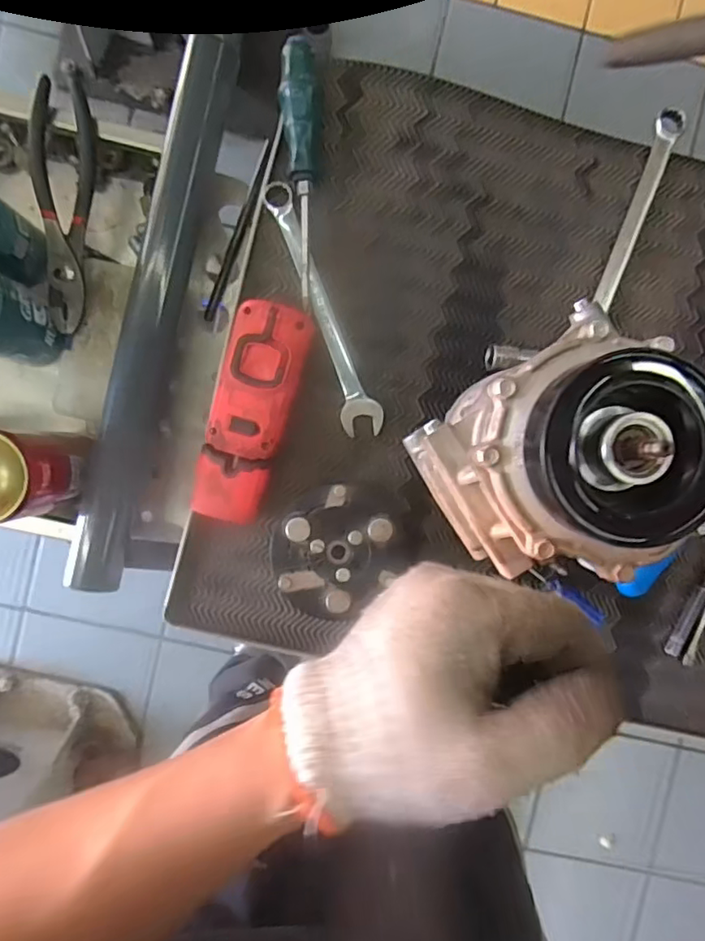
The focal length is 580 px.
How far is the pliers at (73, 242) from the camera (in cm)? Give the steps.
Edges: (70, 63), (70, 339)
Physical size across the view ≈ 22.7 cm
Apparent size = 339 - 63 = 276 px
Distance from the camera = focal length · physical size / apparent size = 580 · 22.7 / 276 = 47.7 cm
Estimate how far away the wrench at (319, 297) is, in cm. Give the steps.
Edges: (285, 182), (373, 435)
Physical size across the view ≈ 20.6 cm
Apparent size = √((373 - 285)² + (435 - 182)²) = 268 px
Distance from the camera = focal length · physical size / apparent size = 580 · 20.6 / 268 = 44.6 cm
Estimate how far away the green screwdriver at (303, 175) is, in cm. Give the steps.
Edges: (304, 33), (304, 309)
Physical size across the view ≈ 20.6 cm
Apparent size = 309 - 33 = 276 px
Distance from the camera = focal length · physical size / apparent size = 580 · 20.6 / 276 = 43.3 cm
